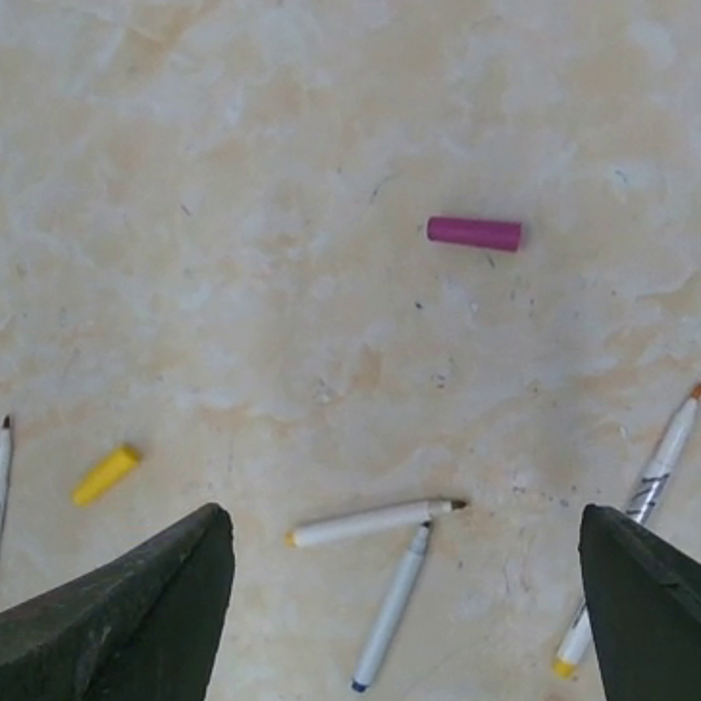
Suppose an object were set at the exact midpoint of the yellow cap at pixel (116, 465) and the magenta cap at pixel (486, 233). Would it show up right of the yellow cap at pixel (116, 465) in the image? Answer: yes
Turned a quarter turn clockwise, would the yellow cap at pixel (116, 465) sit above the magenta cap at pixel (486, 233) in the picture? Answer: yes
